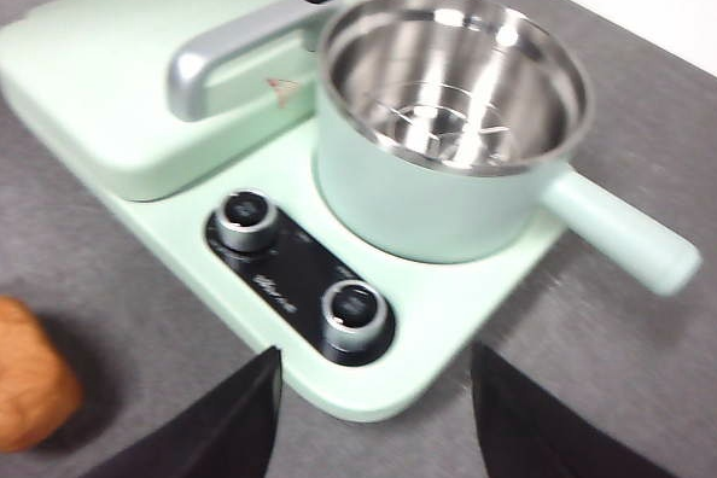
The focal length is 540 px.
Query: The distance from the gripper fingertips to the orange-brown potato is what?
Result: 22.8 cm.
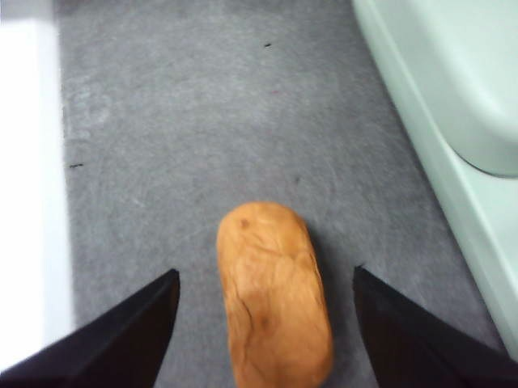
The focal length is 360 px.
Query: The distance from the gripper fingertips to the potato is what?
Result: 4.2 cm.
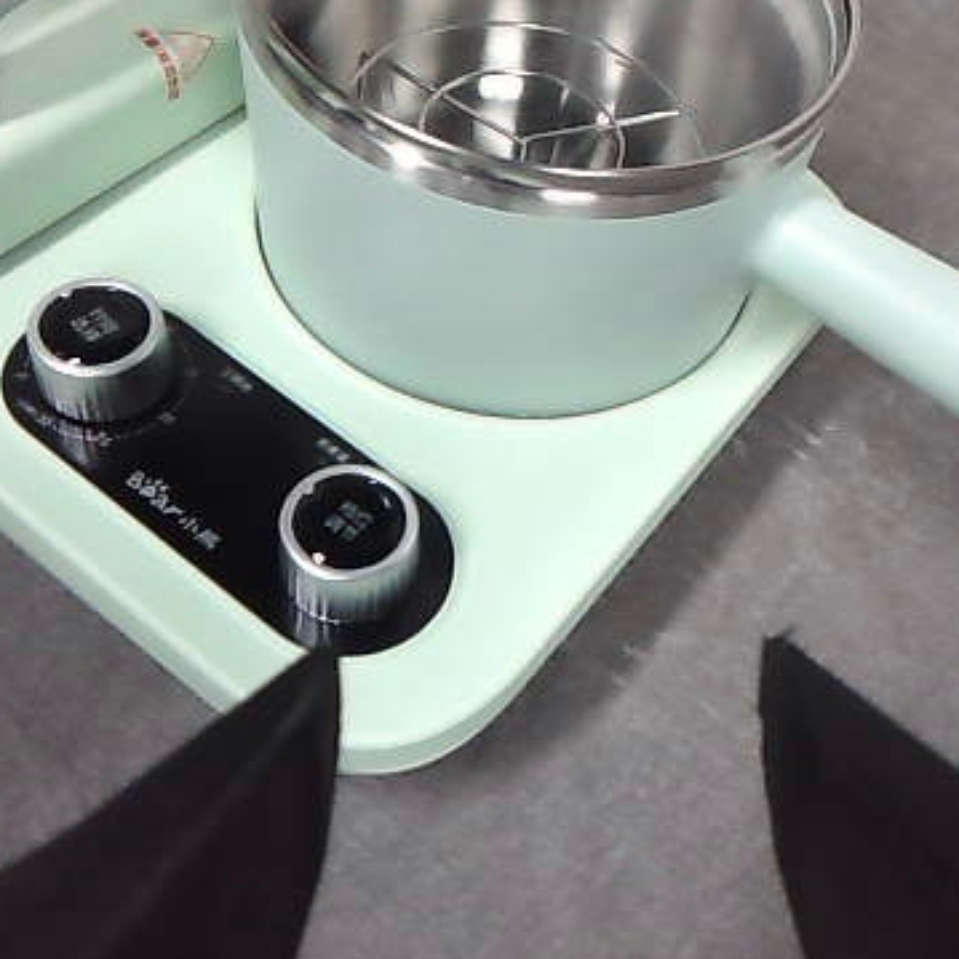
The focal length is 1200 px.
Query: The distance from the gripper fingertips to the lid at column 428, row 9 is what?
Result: 26.7 cm.
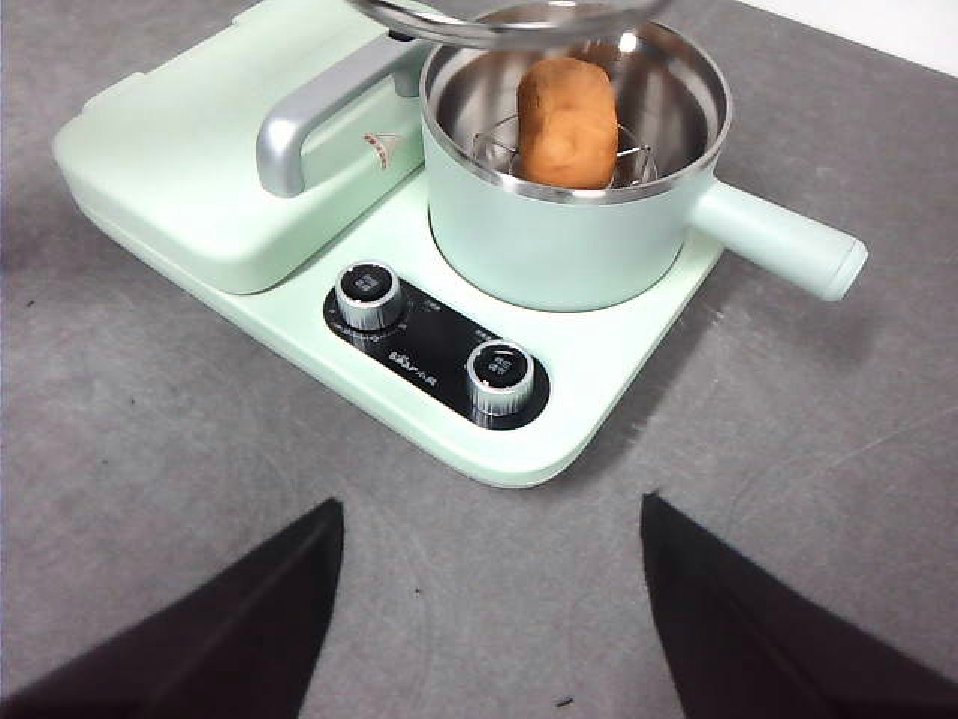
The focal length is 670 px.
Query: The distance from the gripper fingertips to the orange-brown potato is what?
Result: 27.1 cm.
